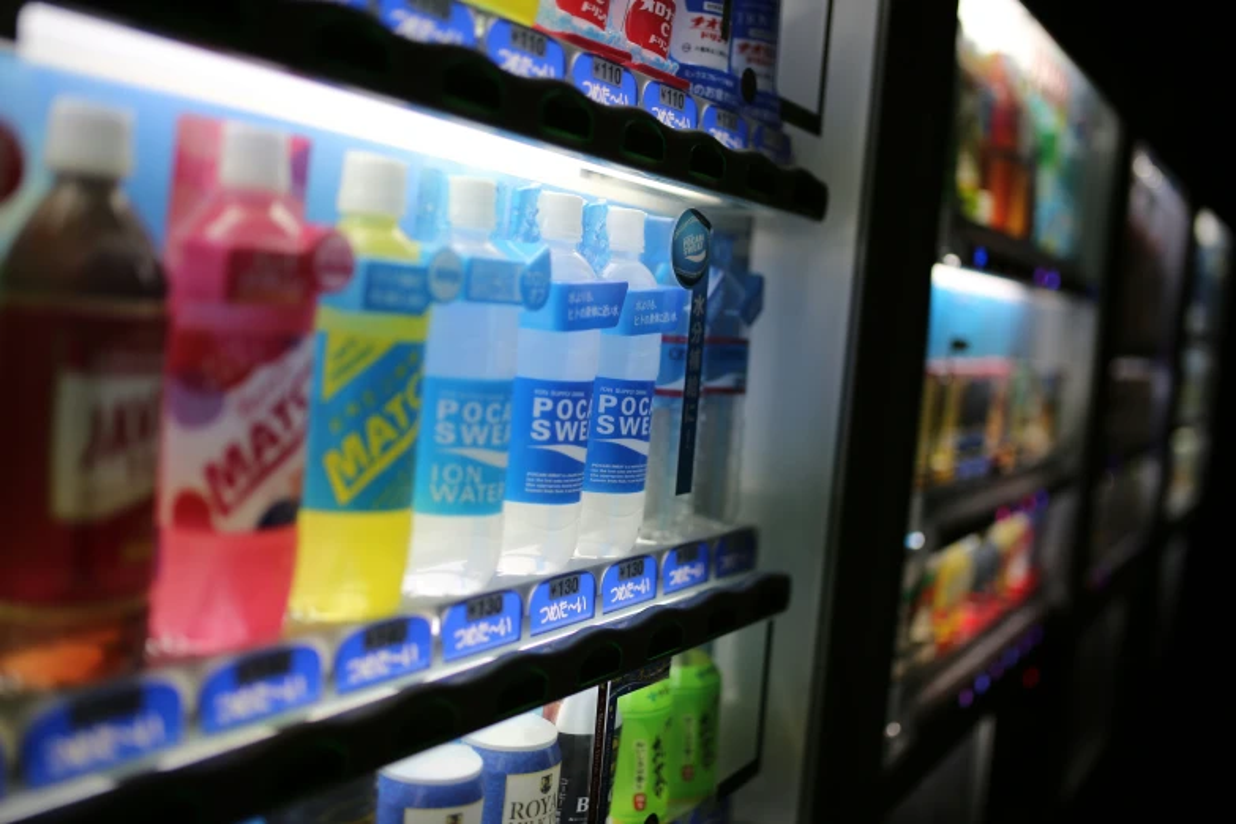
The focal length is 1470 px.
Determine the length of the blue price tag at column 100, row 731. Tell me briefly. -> It's 62 mm long.
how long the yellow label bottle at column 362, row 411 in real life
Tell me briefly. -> Around 206 mm long.
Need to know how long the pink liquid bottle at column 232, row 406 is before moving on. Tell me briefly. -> It measures roughly 215 mm.
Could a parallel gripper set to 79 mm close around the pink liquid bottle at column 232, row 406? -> yes
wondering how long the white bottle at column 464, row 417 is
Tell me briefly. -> My estimate is 198 mm.
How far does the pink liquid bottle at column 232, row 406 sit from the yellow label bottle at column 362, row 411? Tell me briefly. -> Close to 67 mm.
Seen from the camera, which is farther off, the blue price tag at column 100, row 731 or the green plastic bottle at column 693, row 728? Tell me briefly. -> The farther one is the green plastic bottle.
